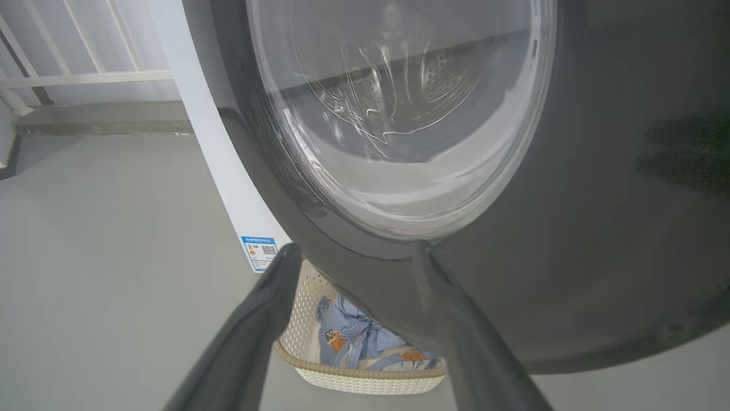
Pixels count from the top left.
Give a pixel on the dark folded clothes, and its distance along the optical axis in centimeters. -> No dark folded clothes in view.
Does this frame include the clothes? -> Yep.
Seen from the camera, which is farther off, the spot at (64,258) or the spot at (67,104)? -> The spot at (67,104).
Taking depth into account, what's the distance between the spot at (201,244) and the spot at (240,201)? -> ~30.2cm.
